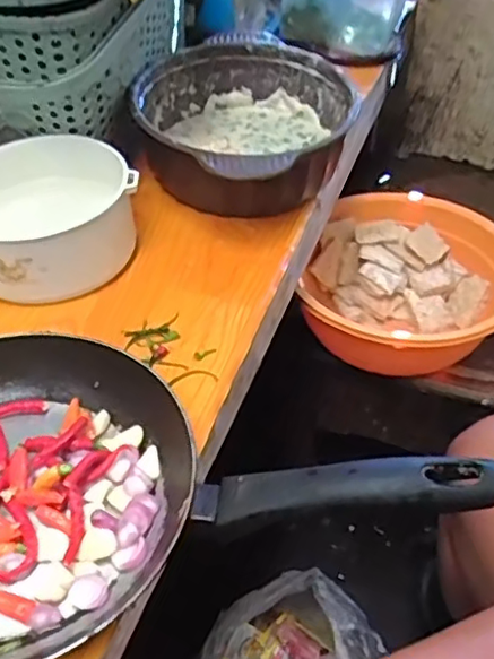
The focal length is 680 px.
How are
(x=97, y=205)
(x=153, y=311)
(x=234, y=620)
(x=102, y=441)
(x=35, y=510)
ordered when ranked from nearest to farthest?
1. (x=35, y=510)
2. (x=102, y=441)
3. (x=153, y=311)
4. (x=97, y=205)
5. (x=234, y=620)

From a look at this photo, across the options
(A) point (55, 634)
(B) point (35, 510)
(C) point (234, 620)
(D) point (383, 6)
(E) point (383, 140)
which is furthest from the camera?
(E) point (383, 140)

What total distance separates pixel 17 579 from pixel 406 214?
67.9 centimetres

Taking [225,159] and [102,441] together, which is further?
[225,159]

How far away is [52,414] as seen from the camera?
1.554ft

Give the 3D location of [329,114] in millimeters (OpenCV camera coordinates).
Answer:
(83, -218, 701)

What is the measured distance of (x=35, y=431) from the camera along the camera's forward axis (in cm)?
46.6

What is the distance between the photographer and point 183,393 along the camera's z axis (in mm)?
493

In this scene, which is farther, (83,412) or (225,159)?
(225,159)

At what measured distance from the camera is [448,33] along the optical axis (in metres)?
1.109

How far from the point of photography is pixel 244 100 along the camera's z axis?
749 millimetres

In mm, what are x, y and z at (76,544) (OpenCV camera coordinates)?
(-98, 123, 385)

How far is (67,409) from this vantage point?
0.474 meters

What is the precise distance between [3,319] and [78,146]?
171 millimetres

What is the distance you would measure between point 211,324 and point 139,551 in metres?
0.199

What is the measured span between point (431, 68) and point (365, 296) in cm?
51.2

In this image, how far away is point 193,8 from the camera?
81.3 cm

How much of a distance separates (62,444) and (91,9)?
354mm

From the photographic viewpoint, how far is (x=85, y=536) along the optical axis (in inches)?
15.36

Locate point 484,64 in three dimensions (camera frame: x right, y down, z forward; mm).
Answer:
(378, -422, 1120)

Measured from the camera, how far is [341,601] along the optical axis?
0.797 meters

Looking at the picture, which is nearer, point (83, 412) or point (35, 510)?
point (35, 510)

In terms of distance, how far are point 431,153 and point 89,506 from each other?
3.325 ft
